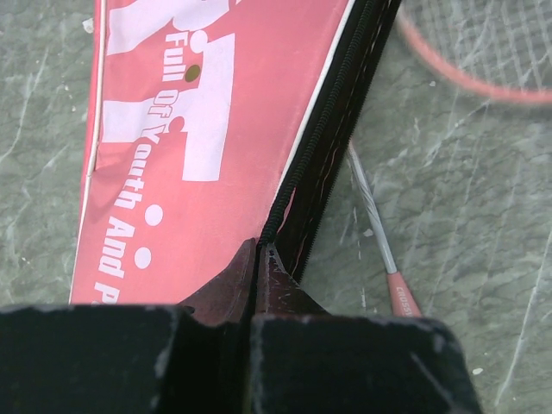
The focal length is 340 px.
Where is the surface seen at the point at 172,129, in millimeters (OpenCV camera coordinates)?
(-59, -46, 196)

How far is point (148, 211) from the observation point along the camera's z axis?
0.19 meters

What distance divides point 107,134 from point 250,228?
0.434 feet

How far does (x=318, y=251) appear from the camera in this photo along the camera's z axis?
0.845ft

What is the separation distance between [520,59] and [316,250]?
0.688 ft

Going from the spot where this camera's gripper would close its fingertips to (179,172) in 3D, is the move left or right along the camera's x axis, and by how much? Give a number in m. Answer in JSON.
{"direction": "left", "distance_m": 0.047}

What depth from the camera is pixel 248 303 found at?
0.275ft

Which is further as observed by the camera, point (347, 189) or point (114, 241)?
point (347, 189)

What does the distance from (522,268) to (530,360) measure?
0.243ft

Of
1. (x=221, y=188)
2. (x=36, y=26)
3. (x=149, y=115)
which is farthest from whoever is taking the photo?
(x=36, y=26)

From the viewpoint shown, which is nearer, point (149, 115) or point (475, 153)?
point (149, 115)

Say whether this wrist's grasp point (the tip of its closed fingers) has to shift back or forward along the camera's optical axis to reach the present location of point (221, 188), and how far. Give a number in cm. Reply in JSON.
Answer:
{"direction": "forward", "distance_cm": 3.1}

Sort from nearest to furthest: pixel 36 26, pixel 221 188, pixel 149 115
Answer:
pixel 221 188 < pixel 149 115 < pixel 36 26

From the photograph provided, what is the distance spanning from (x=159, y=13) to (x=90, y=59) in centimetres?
6.7

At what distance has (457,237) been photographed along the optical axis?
0.847ft

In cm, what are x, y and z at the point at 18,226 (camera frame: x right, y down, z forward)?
(-19.4, 1.3, 25.3)

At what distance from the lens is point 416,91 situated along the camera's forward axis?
0.25 metres

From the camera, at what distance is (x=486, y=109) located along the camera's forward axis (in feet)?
0.83

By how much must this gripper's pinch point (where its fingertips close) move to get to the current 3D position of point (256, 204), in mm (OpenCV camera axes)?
(-3, -20, 20)

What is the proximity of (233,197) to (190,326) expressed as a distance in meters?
0.14

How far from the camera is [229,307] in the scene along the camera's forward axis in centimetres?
7.8

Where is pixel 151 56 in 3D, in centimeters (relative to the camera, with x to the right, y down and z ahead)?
(-8.0, -9.9, 21.7)

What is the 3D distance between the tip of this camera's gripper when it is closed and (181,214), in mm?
60

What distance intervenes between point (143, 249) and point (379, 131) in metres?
0.18

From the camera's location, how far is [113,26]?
9.23 inches

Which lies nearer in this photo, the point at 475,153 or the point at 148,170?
the point at 148,170

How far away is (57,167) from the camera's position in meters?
0.25
